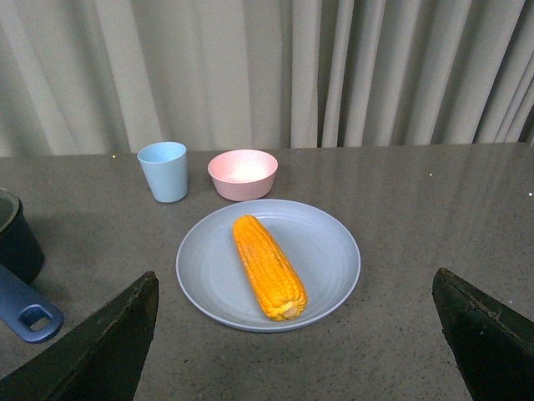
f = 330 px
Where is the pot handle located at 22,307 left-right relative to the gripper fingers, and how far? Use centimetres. left 20.7
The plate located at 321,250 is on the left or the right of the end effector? right
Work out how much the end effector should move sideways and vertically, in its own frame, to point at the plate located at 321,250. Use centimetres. right 6.4 and down 20.6
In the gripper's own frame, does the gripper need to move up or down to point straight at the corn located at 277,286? down
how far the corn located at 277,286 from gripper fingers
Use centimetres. 25.5
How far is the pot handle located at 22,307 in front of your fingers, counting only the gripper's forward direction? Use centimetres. 11.4
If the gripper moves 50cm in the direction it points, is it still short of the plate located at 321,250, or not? No
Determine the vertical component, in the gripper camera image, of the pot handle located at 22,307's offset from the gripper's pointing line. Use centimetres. down 13.7
